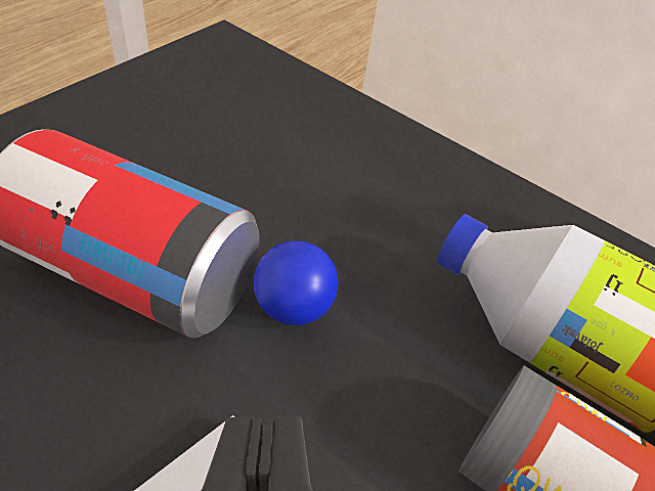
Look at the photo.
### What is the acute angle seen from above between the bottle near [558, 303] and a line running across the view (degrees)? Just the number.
36

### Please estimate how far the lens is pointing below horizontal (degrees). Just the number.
48

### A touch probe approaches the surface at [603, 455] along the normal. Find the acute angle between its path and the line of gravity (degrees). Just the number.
7

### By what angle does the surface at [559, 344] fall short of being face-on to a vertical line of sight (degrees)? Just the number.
76

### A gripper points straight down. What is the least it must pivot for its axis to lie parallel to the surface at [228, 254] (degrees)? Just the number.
0

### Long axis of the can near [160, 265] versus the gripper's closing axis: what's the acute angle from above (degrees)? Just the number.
27

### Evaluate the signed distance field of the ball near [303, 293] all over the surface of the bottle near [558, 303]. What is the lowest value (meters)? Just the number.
0.053

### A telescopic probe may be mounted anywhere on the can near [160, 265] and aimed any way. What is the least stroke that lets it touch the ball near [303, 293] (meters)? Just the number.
0.004

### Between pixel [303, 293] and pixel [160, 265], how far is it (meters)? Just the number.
0.067

